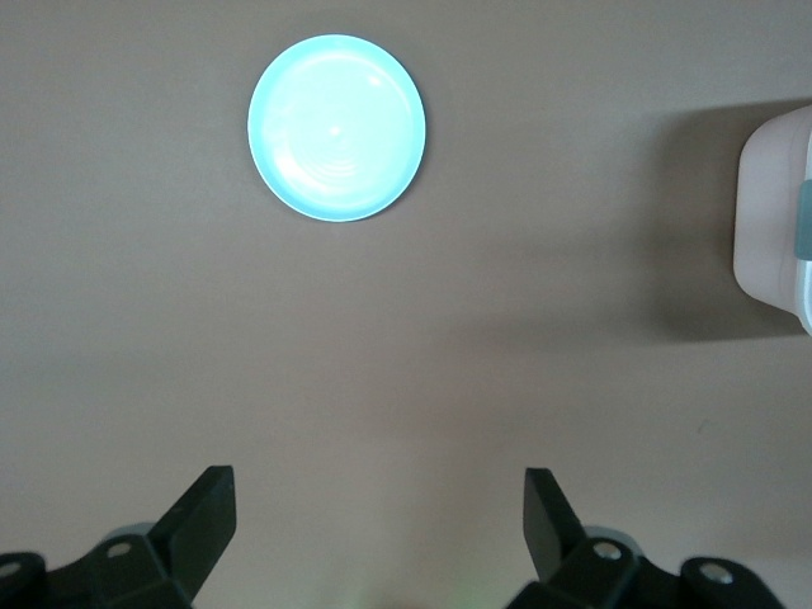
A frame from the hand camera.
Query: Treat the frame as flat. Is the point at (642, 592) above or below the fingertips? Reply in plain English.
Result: The point at (642, 592) appears below the fingertips in the frame.
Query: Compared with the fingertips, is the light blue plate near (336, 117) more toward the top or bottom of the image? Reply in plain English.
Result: The light blue plate near (336, 117) is nearer the top of the image than the fingertips.
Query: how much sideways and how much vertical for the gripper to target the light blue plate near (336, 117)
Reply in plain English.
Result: Move 6.8 centimetres left and 23.3 centimetres up.
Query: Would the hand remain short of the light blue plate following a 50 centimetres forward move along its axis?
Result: no
